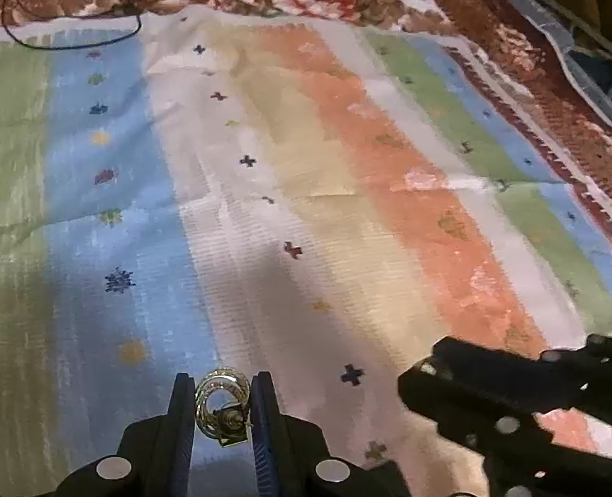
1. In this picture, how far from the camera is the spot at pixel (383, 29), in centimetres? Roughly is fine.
77 centimetres
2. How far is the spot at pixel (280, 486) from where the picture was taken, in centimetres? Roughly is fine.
7 centimetres
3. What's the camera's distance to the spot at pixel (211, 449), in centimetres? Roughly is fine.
24 centimetres
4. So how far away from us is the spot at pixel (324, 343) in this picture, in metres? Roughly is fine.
0.31 metres
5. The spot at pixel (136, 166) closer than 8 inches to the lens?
Nope
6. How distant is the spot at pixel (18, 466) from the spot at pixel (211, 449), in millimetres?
122 millimetres
